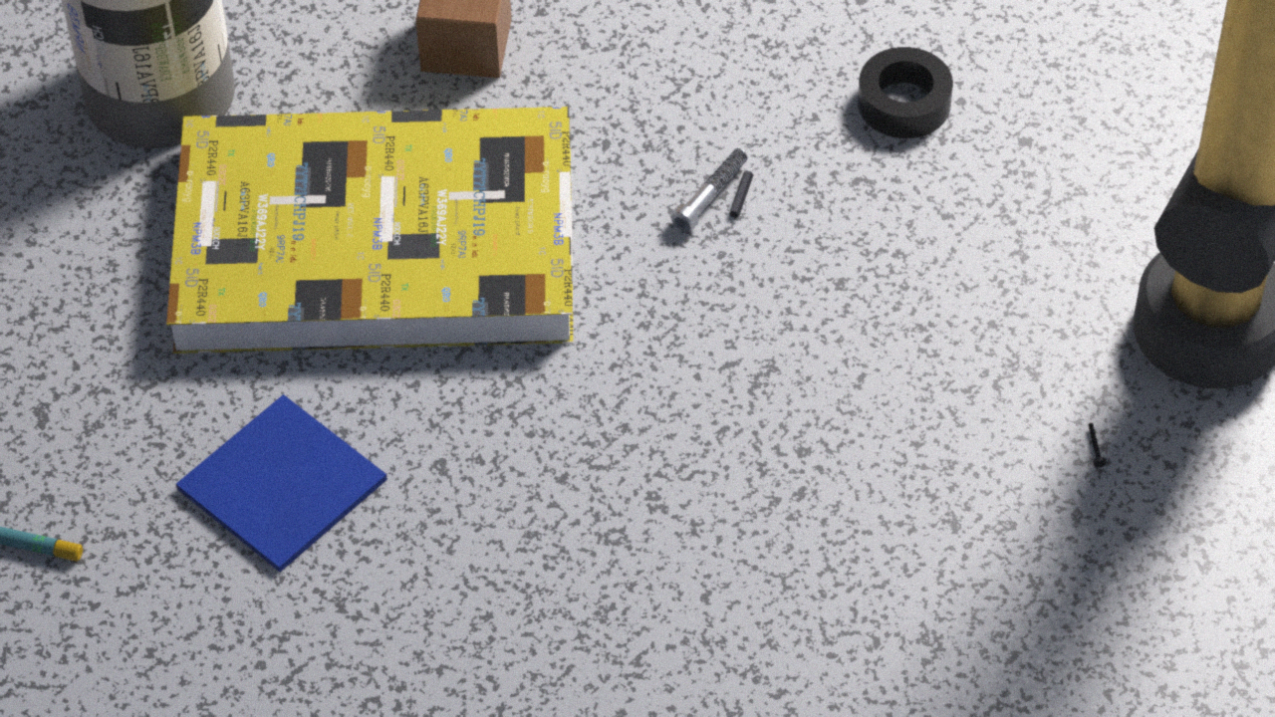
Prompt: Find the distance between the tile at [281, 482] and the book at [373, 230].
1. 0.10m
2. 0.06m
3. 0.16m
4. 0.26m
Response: 3

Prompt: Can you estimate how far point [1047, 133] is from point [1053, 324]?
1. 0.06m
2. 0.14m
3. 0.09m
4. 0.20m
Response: 2

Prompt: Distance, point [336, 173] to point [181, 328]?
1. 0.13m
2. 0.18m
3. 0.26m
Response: 1

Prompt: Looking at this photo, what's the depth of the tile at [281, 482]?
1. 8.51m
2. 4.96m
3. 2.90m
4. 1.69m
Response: 4

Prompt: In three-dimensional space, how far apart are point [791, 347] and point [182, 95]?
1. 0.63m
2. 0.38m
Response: 2

